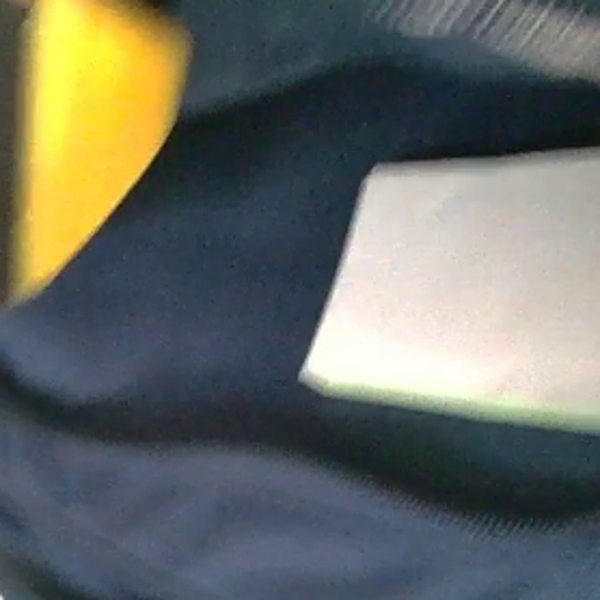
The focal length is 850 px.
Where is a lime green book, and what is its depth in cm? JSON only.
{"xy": [523, 288], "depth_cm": 17.2}
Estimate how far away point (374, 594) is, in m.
0.182
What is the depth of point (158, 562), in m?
0.220
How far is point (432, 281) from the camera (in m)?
0.182
